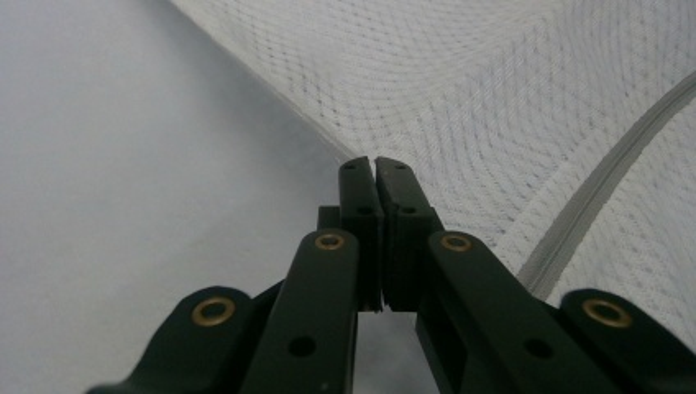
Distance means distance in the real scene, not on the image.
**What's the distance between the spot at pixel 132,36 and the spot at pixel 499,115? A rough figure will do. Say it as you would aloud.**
eighteen centimetres

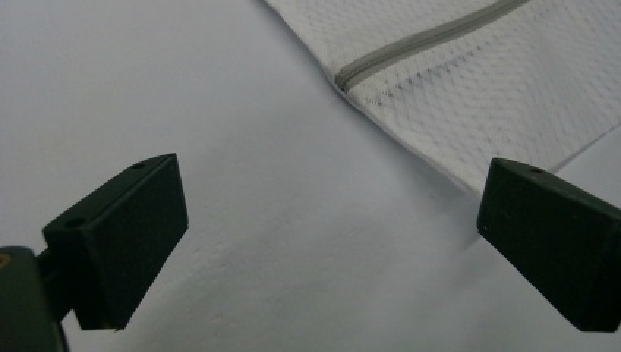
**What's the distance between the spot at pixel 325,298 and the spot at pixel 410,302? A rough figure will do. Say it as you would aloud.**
three centimetres

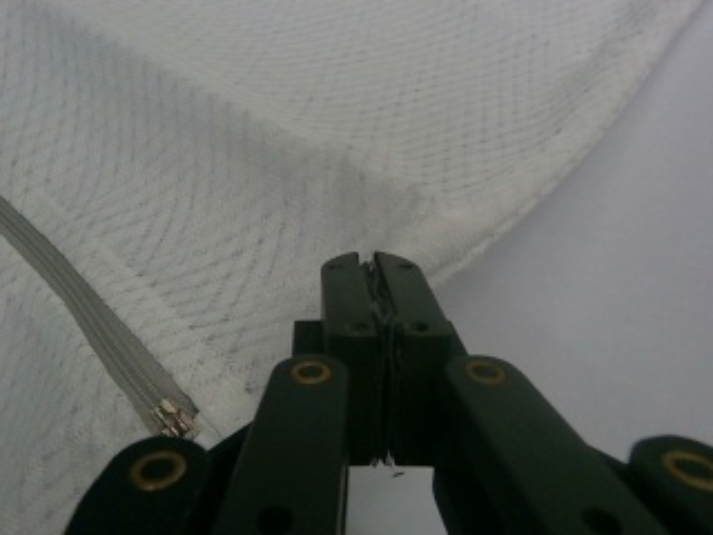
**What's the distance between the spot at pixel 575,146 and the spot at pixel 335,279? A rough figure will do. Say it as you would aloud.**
fourteen centimetres

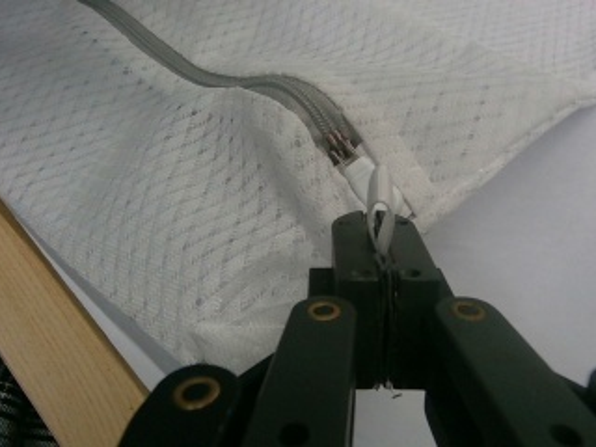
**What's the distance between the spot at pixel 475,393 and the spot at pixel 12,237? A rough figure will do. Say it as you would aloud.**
eighteen centimetres

